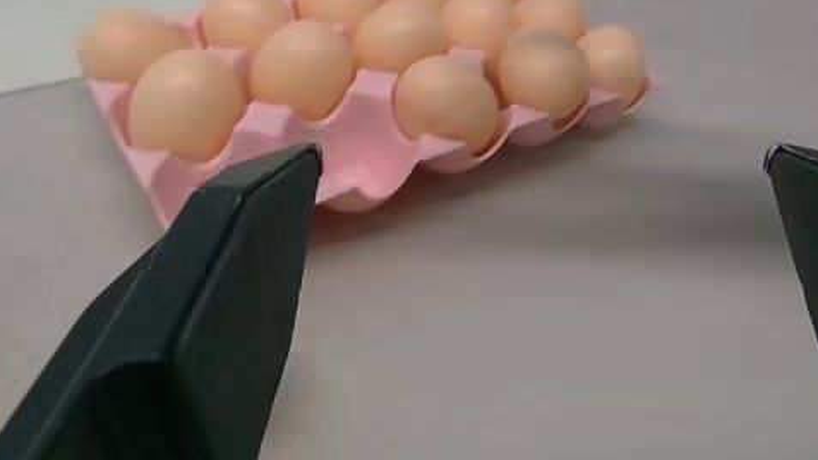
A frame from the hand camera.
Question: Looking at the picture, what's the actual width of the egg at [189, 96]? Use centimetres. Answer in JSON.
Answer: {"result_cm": 3.7}

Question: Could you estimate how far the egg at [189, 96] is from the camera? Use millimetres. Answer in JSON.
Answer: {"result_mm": 234}

